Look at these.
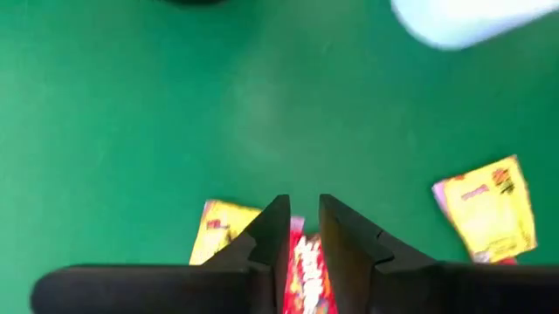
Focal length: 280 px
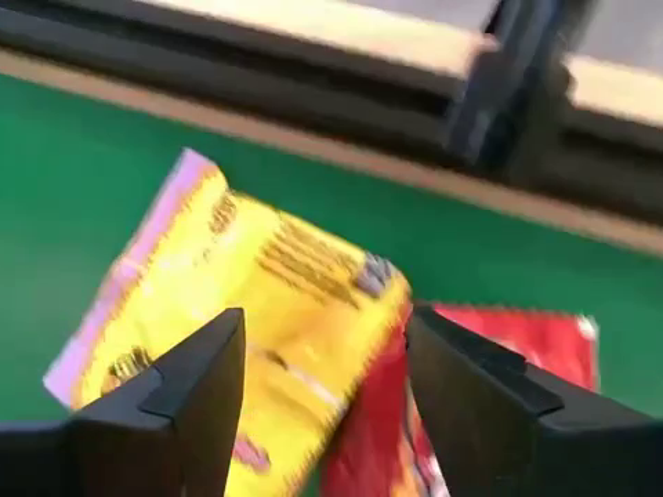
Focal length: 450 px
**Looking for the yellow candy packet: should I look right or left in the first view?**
right

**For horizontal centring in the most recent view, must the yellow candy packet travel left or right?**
right

